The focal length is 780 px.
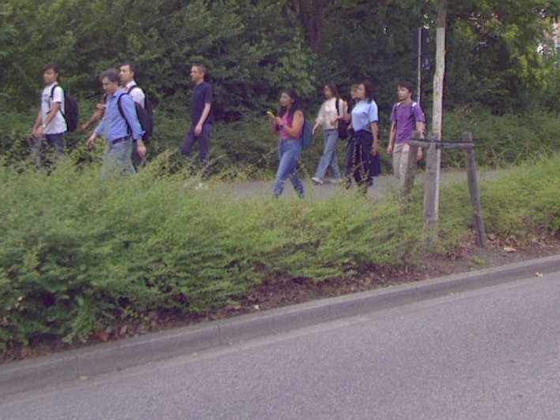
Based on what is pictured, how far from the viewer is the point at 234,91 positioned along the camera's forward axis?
47.5ft

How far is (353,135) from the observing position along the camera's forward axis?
37.3ft

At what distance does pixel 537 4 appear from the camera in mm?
19353

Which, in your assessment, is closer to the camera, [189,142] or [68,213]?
[68,213]

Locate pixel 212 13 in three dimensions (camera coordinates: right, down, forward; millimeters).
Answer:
(-1272, -3527, 14278)

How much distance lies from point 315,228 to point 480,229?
222cm

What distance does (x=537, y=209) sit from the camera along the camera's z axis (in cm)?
881

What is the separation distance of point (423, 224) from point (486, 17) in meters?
18.7

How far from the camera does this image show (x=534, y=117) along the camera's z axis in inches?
816

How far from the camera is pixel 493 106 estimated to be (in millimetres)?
21120

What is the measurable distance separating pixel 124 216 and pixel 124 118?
4008 millimetres

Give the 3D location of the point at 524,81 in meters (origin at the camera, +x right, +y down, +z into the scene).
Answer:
(6.62, -3.37, 21.24)

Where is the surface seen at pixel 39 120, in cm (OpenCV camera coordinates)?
(-325, -116, 1040)

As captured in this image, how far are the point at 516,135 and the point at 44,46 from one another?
1142 centimetres

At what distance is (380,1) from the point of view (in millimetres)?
18039

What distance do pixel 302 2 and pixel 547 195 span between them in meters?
10.2

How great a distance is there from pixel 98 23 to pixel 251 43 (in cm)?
345

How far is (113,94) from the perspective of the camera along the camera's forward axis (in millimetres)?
8720

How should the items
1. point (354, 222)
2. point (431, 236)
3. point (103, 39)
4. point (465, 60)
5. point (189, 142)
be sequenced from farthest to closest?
1. point (465, 60)
2. point (103, 39)
3. point (189, 142)
4. point (431, 236)
5. point (354, 222)

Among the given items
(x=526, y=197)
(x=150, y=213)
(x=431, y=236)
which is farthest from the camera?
(x=526, y=197)

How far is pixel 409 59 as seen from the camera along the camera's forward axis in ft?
60.3

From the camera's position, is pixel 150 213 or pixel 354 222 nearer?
pixel 150 213

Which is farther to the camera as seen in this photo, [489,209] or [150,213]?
[489,209]
